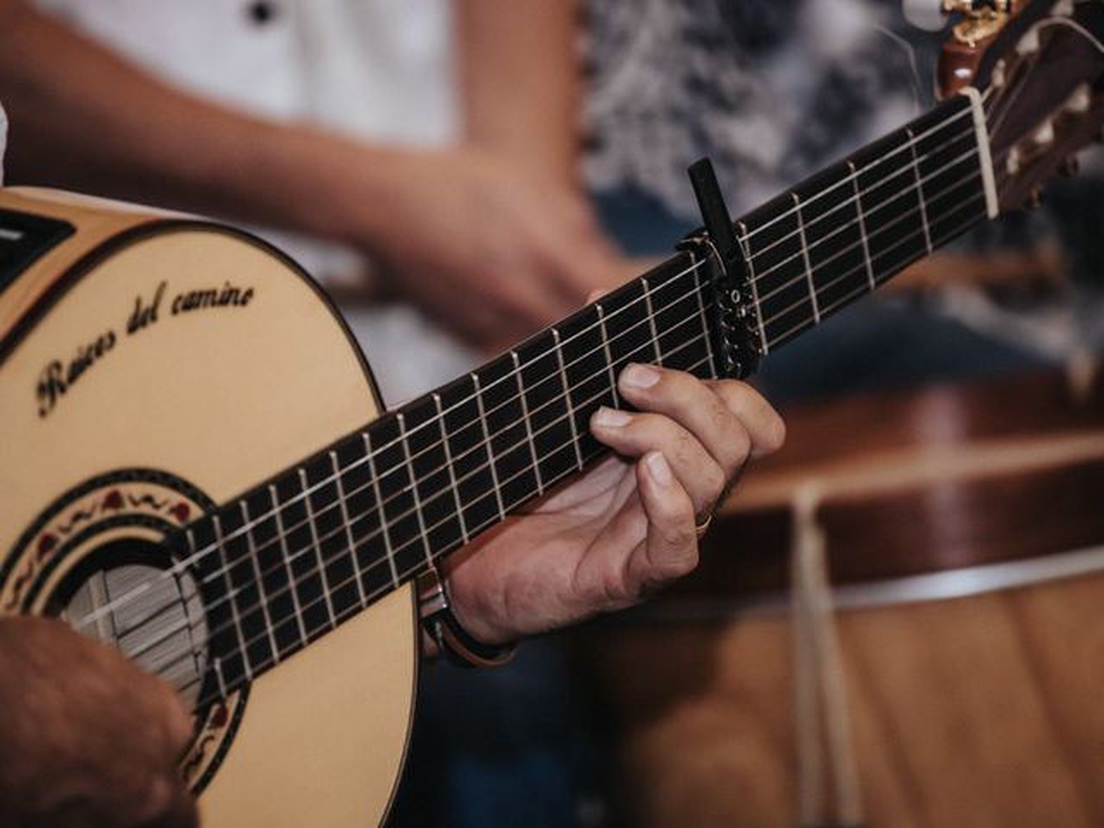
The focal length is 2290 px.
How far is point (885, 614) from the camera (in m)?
1.309
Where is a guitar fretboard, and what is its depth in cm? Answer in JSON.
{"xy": [549, 401], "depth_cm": 97.1}
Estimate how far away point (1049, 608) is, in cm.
130.1
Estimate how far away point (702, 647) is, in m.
1.347
